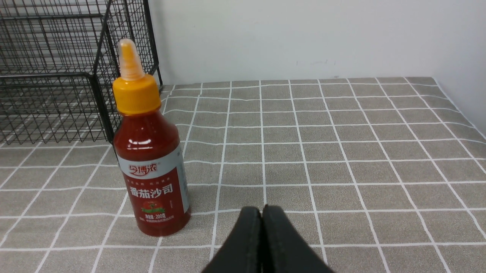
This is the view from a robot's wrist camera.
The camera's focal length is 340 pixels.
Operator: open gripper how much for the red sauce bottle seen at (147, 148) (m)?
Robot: 0.05 meters
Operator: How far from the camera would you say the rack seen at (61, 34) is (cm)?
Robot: 54 centimeters
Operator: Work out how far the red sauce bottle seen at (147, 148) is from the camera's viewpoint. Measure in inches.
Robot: 11 inches
